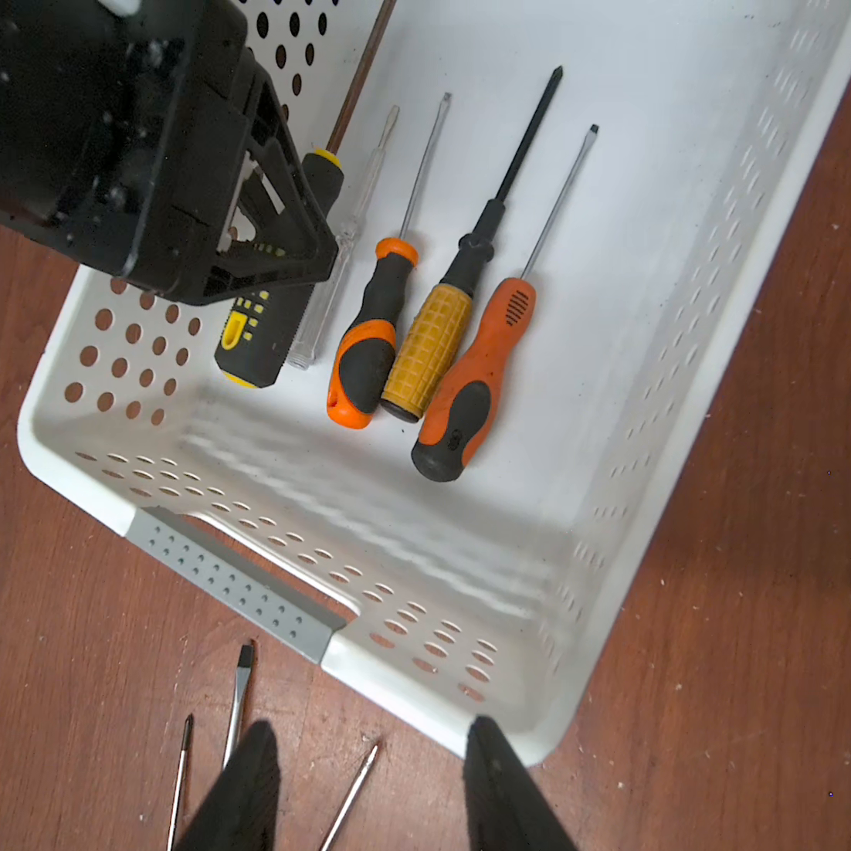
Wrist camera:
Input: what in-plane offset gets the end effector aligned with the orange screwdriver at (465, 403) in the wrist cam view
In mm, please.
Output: Right: 38 mm, up: 10 mm.
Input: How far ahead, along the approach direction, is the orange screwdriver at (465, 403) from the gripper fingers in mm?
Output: 132 mm.
